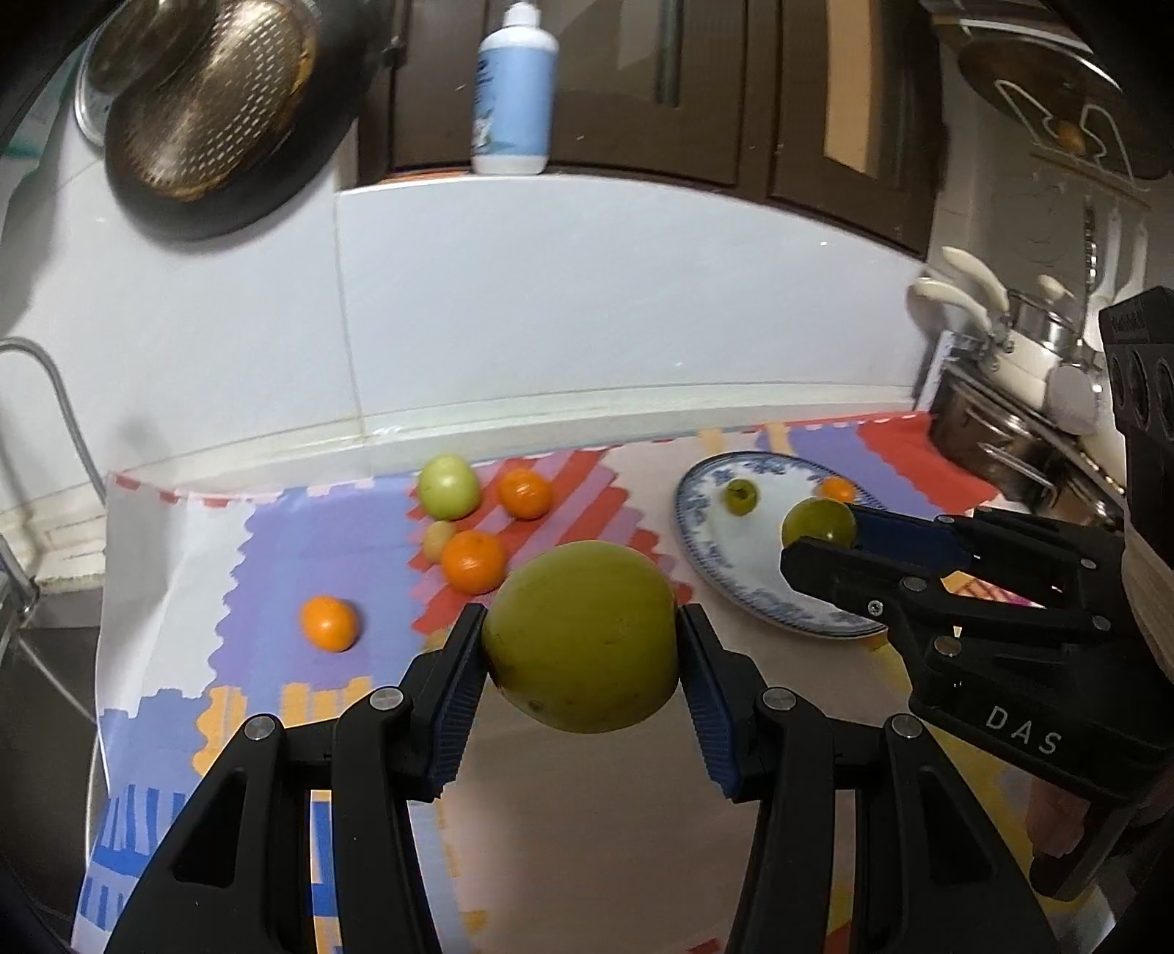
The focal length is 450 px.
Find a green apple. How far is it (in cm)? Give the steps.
Pixel: (450, 488)
Edge pixels: (433, 458), (462, 517)
Size in pixels = √((462 − 433)² + (517 − 458)²) = 66 px
Physical size ≈ 4.9 cm
Distance from the camera = focal length × physical size ÷ size in pixels = 450 × 4.9 ÷ 66 = 33.4 cm
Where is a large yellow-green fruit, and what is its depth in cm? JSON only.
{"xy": [580, 627], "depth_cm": 9.1}
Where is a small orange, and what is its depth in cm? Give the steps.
Pixel: (475, 555)
Edge pixels: (440, 562), (506, 562)
Size in pixels = 506 − 440 = 66 px
Physical size ≈ 4.1 cm
Distance from the camera = focal length × physical size ÷ size in pixels = 450 × 4.1 ÷ 66 = 28.0 cm
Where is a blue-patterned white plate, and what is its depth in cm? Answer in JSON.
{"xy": [731, 551], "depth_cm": 31.5}
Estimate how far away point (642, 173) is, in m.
0.337
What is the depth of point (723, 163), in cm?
34.3
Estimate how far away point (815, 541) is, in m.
0.124
